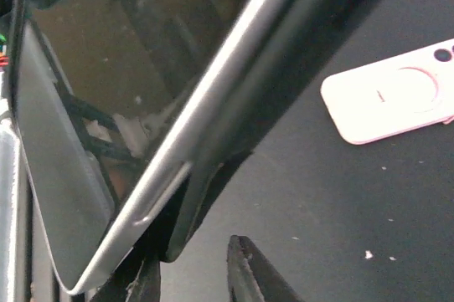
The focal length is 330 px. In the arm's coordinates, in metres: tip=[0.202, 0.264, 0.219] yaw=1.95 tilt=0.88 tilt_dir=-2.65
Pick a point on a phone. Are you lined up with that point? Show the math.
Phone: at (402, 93)
Going straight down, the gripper lands at: (228, 276)
Error right in the image ≈ 0.175 m
Error up in the image ≈ 0.161 m
Image right, in the arm's axes = (cos(yaw), sin(yaw)) = (cos(1.95), sin(1.95)) = (-0.370, 0.929)
Image up, in the arm's axes = (-sin(yaw), cos(yaw)) = (-0.929, -0.370)
Move = error right · image right + error up · image up = 0.175 · (-0.370, 0.929) + 0.161 · (-0.929, -0.370) = (-0.214, 0.103) m
New position = tip + move = (0.202, 0.264) + (-0.214, 0.103) = (-0.012, 0.367) m
Distance to move = √((-0.214)² + 0.103²) = 0.237 m
Lined up (within 0.02 m)? 0.237 ≥ 0.02, so no
